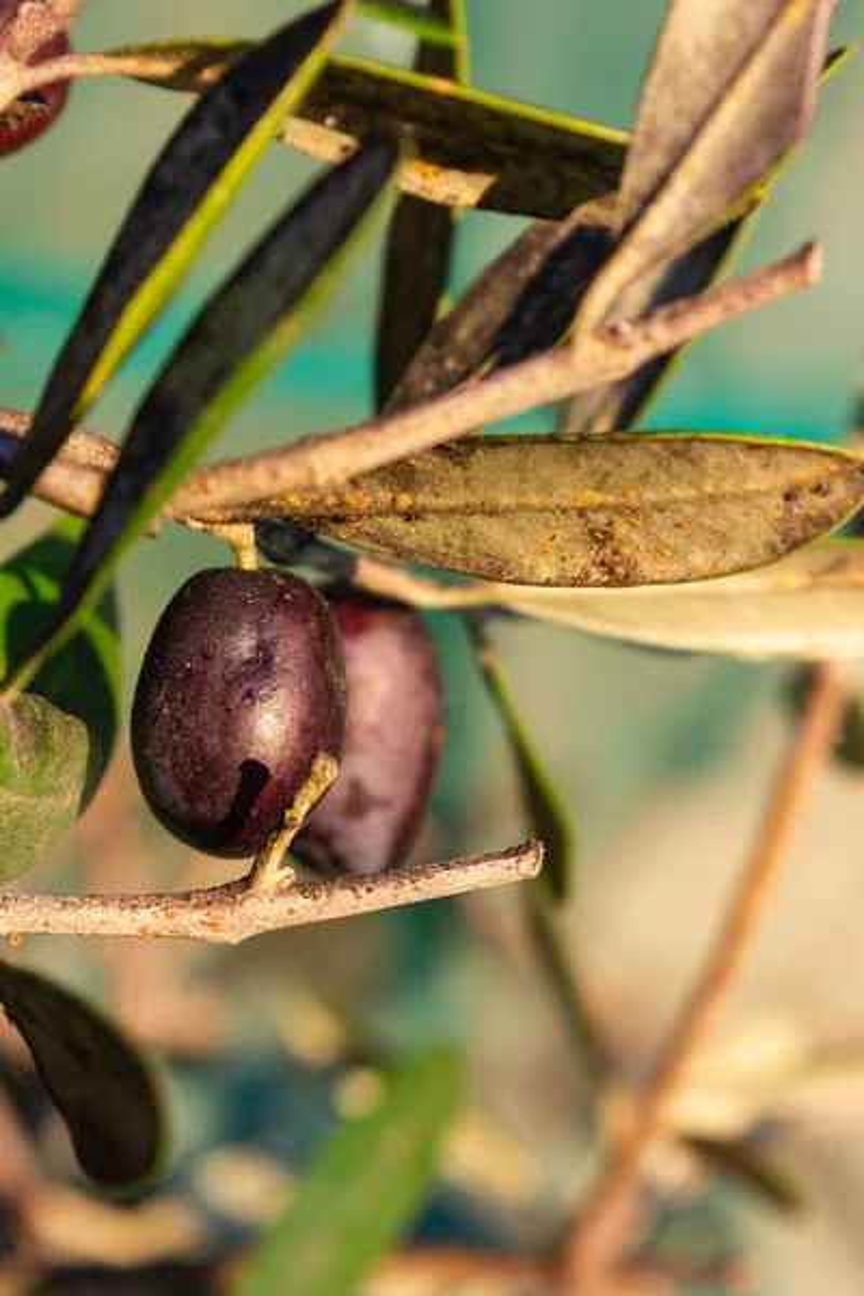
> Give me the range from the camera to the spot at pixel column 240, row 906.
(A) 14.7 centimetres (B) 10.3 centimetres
A
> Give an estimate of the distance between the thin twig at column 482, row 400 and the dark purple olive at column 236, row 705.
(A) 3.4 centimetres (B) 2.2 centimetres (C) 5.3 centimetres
A
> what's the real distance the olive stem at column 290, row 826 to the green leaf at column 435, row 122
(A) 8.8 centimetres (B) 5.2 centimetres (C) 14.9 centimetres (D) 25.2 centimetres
B
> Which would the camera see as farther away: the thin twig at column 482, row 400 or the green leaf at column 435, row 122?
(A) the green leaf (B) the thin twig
A
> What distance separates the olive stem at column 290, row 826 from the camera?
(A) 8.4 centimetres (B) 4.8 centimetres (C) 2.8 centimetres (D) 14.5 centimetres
D
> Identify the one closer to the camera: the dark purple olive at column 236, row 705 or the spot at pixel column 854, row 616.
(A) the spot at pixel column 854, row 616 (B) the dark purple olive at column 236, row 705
B
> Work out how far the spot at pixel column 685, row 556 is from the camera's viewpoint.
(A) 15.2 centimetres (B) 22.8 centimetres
A
